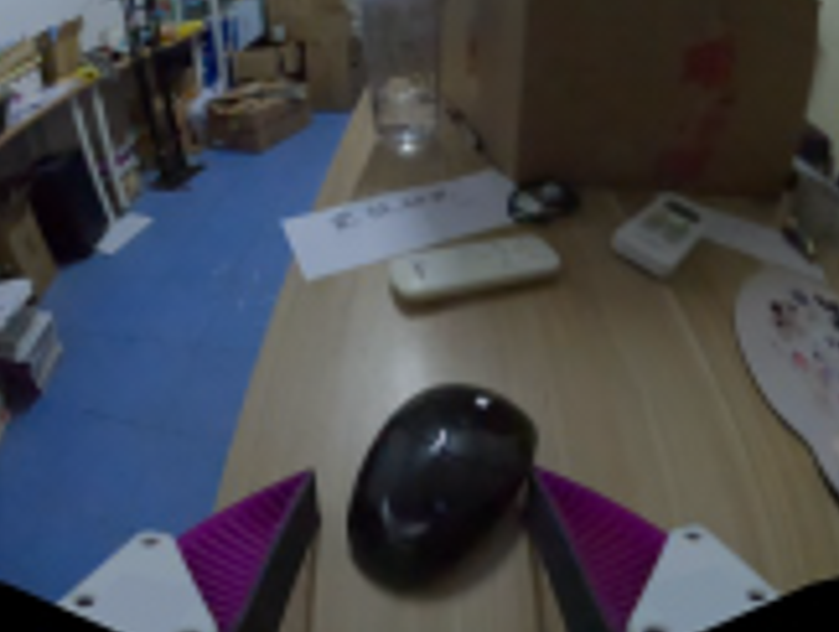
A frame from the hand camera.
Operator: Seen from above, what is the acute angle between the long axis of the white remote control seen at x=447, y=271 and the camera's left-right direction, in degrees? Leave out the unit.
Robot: 15
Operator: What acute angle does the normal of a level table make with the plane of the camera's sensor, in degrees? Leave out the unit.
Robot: 43
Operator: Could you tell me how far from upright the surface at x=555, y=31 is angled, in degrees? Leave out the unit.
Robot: 1
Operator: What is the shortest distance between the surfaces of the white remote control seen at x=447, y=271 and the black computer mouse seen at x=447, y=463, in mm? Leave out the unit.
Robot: 114
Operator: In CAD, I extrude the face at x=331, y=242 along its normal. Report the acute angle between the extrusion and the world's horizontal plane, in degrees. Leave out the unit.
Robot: 89
